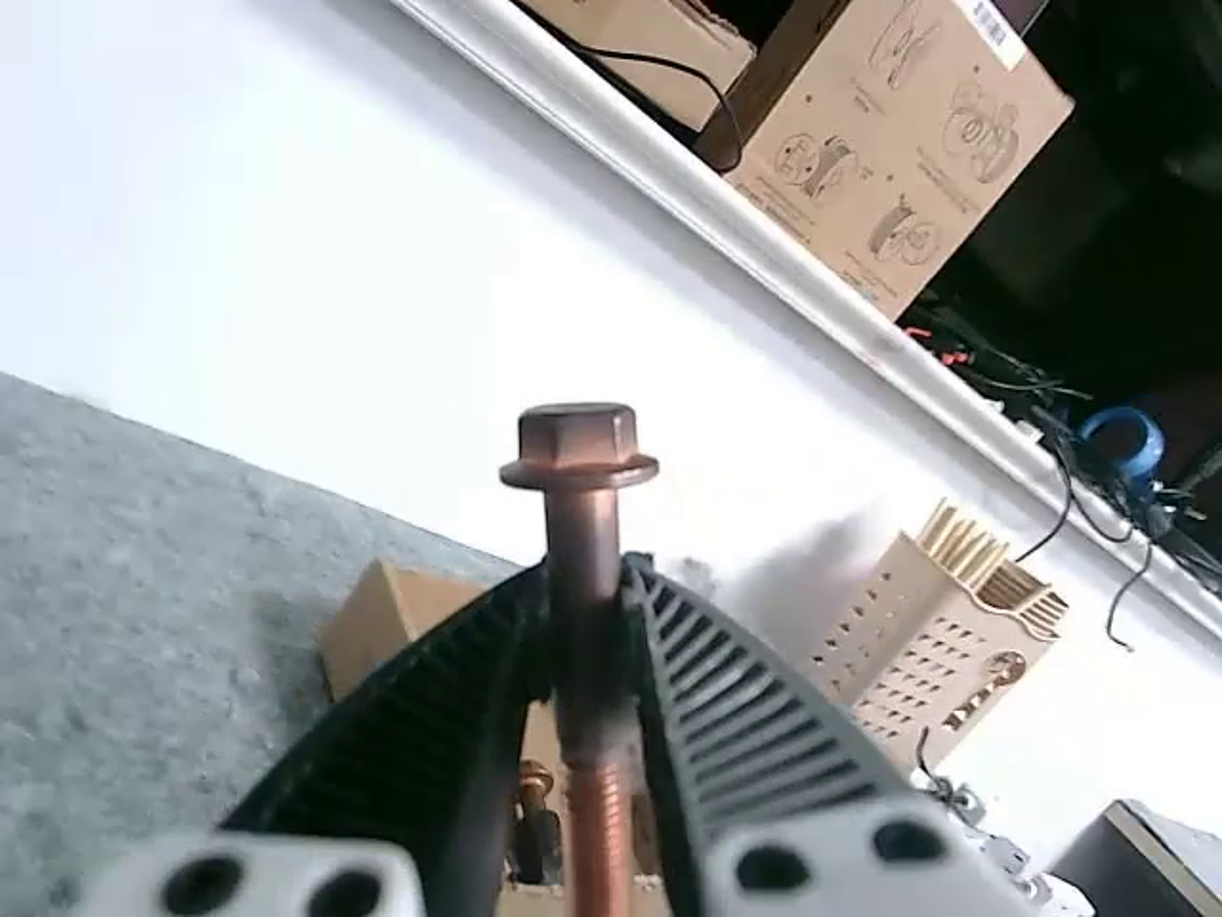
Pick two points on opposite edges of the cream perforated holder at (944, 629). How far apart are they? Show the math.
Actual size ~ 13.5 cm
Opposite edges: (870, 575), (998, 698)
Size in the image = sqrt((998 - 870)**2 + (698 - 575)**2) = 178 px
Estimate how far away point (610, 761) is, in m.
0.110
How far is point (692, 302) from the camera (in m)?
0.518
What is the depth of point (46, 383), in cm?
41.1
